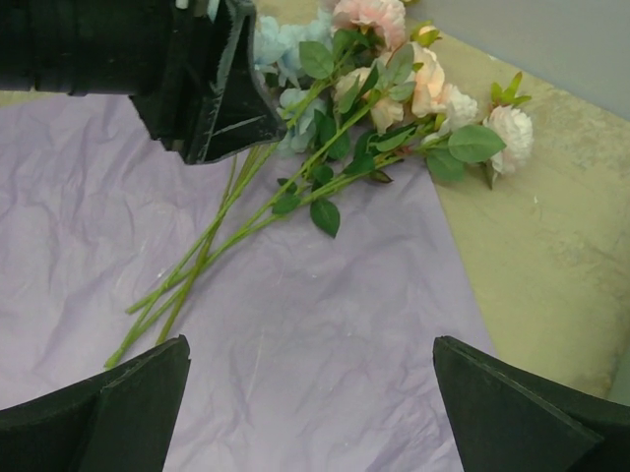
Input: If someone wants to set a spoon beside the bloom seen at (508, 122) on the side opposite the gripper, which side, right or left, in the camera's view should they use?
(A) right (B) left
Output: A
Input: If the wrist camera were remounted upside down, on which side of the gripper would the bloom show up in its photos, right or left?
(A) left (B) right
Output: A
